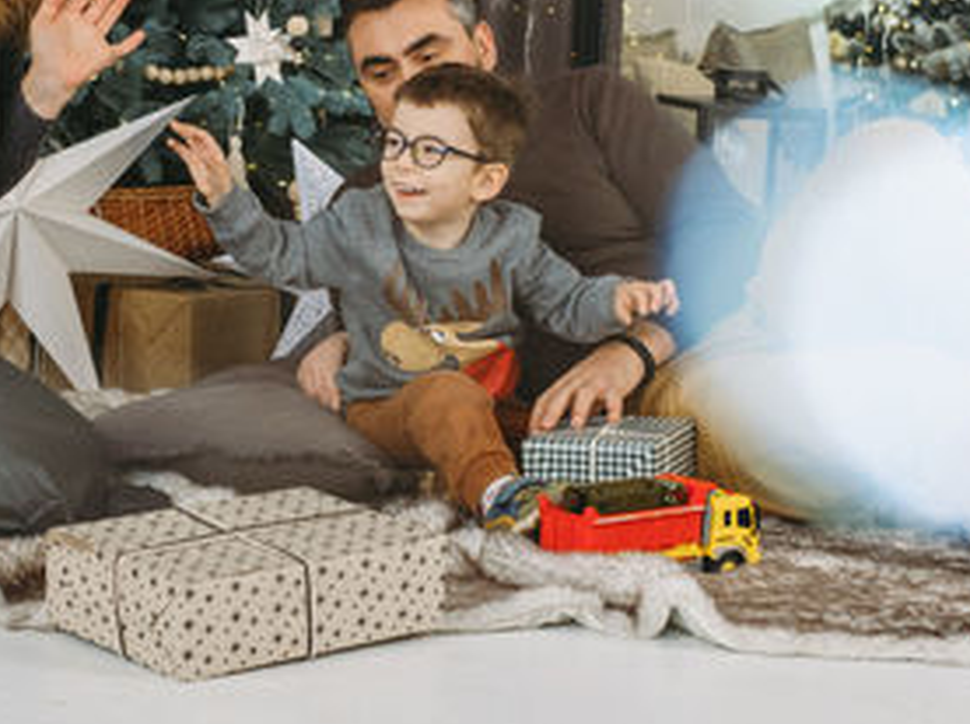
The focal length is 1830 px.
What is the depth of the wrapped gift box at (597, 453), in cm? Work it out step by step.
Edges: (519, 457), (696, 444)
Actual size ≈ 23.7 cm
Size in the image = √((696 - 519)² + (457 - 444)²) = 177 px
Distance from the camera = focal length · actual size / size in the image = 1830 · 23.7 / 177 = 245.0 cm
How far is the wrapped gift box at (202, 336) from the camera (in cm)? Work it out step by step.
Edges: (101, 335), (276, 341)
Actual size ≈ 33.6 cm
Size in the image = √((276 - 101)² + (341 - 335)²) = 175 px
Distance from the camera = focal length · actual size / size in the image = 1830 · 33.6 / 175 = 351.4 cm
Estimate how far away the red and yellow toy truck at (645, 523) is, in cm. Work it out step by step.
Edges: (537, 504), (759, 530)
Actual size ≈ 28.0 cm
Size in the image = √((759 - 537)² + (530 - 504)²) = 224 px
Distance from the camera = focal length · actual size / size in the image = 1830 · 28.0 / 224 = 228.8 cm
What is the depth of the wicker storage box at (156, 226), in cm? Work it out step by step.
Edges: (102, 196), (219, 252)
Actual size ≈ 25.8 cm
Size in the image = √((219 - 102)² + (252 - 196)²) = 130 px
Distance from the camera = focal length · actual size / size in the image = 1830 · 25.8 / 130 = 363.2 cm
